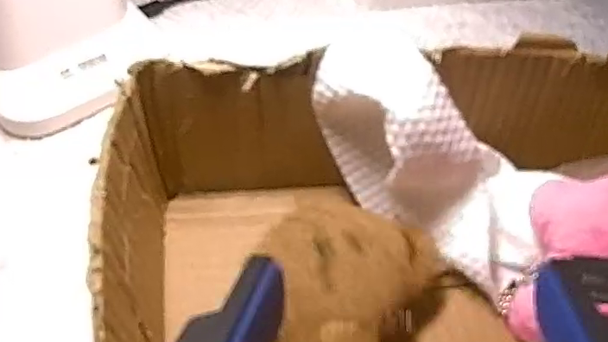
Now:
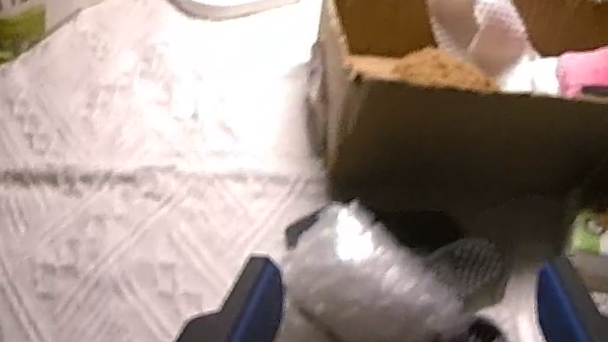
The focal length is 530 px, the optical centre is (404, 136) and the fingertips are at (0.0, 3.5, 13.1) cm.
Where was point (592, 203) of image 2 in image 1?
out of view
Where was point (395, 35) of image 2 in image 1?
[269, 157]
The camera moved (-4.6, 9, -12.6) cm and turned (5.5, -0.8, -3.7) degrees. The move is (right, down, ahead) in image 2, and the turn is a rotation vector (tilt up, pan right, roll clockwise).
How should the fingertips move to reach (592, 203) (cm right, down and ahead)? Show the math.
Same point in image 1: out of view, so can't triangulate
Depth ≈ 24.9 cm
Right of the camera ≈ 9.3 cm
Down from the camera ≈ 3.3 cm
Offset = (right, down, depth) - fingertips = (9.3, 3.3, 24.9) - (0.0, 3.5, 13.1) = (9.3, -0.2, 11.8) cm
Between the fingers? no
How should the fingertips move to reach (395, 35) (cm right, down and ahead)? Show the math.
Same point in image 1: (269, 157)
Lens distortion: small
Corrected for the turn = (269, 157) rotated by (-5.5, 0.8, 3.7) degrees = (273, 200)
Parallax in y = 200 - 35 = 165 px
Pixels from centre = 200 - 136 = 64 px
Depth = (focal length * move down - pixels from centre * move ahead) / parallax = (530 * 9 - 64 * (-12.6)) / 165 = (4770 - (-806.4)) / 165 = 5576.4 / 165 = 33.8 cm
Right of the camera = (x - centre x) * depth / focal length = (395 - 404) * 33.8 / 530 = -0.6 cm
Down from the camera = (y - centre y) * depth / focal length = (35 - 136) * 33.8 / 530 = -6.4 cm
Offset = (right, down, depth) - fingertips = (-0.6, -6.4, 33.8) - (0.0, 3.5, 13.1) = (-0.6, -9.9, 20.7) cm
Between the fingers? no
